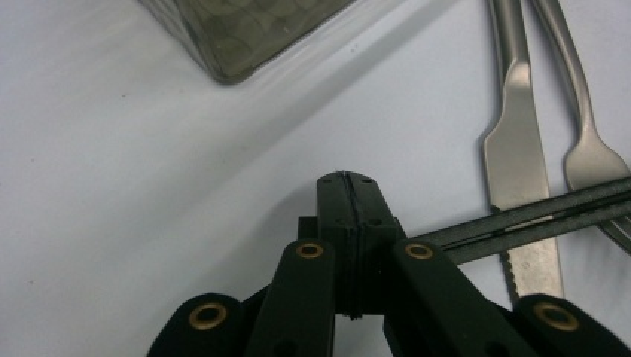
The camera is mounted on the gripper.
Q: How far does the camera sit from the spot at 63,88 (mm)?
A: 136
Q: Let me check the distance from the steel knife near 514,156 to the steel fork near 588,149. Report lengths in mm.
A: 30
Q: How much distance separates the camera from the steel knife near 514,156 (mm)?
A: 120
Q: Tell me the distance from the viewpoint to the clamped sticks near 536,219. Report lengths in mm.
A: 112
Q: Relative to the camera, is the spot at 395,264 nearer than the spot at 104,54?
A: Yes
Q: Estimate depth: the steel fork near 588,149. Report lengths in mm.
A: 122
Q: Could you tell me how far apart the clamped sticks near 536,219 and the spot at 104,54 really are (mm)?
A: 186
